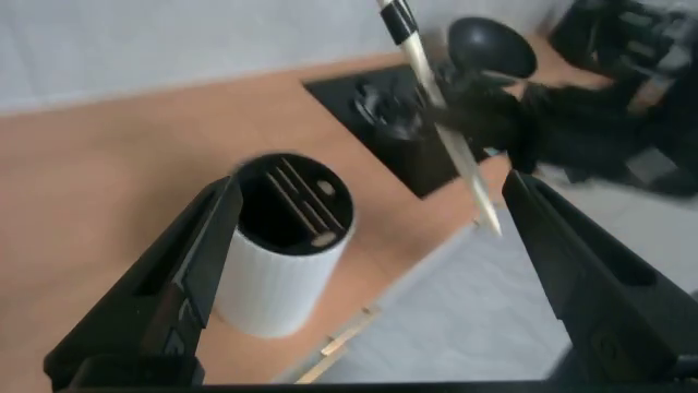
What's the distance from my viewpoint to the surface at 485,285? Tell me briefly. Around 69 inches.
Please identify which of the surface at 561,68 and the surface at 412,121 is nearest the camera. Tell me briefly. The surface at 412,121, it seems.
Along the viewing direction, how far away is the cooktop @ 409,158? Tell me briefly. I'd say 32 inches.
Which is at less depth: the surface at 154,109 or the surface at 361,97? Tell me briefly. The surface at 154,109 is closer.
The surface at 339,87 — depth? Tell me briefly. Roughly 35 inches.
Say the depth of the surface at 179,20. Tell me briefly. Looks like 25 inches.
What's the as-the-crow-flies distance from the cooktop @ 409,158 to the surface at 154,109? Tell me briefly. Just about 21 inches.
